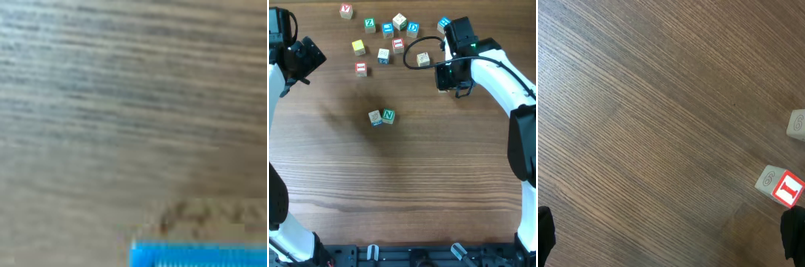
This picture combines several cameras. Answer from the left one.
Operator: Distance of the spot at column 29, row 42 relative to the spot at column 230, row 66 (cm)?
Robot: 4.9 cm
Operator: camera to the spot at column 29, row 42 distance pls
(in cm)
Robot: 13.1 cm
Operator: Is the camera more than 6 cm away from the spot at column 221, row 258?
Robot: Yes
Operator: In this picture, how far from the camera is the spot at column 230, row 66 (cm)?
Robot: 11.7 cm
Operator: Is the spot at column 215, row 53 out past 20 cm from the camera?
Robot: No
